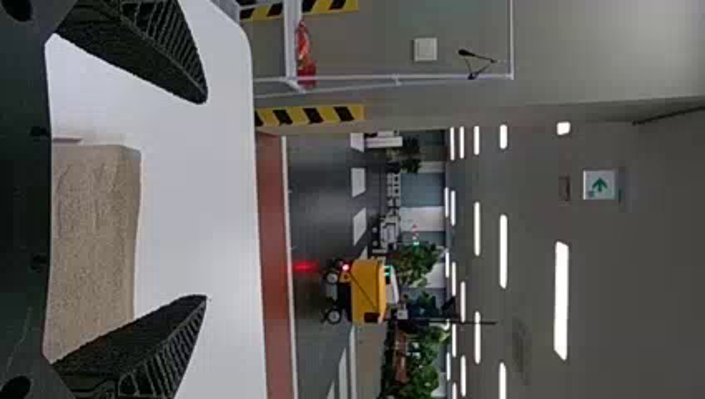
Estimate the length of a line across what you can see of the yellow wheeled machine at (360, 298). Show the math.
Real size ≈ 79.3 cm
Edge pixels: (360, 260), (360, 325)
Size in the image = 325 − 260 = 65 px
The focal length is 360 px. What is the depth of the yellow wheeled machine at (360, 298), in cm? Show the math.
Depth = focal length × real size ÷ size in the image = 360 × 79.3 ÷ 65 = 439.2 cm
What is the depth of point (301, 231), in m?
3.75
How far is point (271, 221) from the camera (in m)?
2.96
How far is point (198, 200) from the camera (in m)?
0.44
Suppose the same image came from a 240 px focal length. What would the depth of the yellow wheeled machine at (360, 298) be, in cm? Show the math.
Depth = focal length × real size ÷ size in the image = 240 × 79.3 ÷ 65 = 292.8 cm
